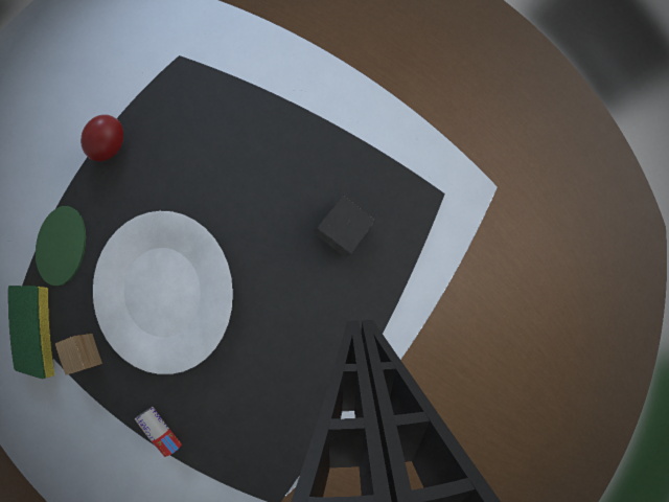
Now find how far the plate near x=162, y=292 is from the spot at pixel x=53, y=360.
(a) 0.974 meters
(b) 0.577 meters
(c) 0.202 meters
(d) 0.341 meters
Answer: c
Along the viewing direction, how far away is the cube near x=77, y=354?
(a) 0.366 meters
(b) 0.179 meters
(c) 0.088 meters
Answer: b
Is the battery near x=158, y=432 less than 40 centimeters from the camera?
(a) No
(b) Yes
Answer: b
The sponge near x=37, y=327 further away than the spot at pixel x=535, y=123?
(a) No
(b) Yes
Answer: a
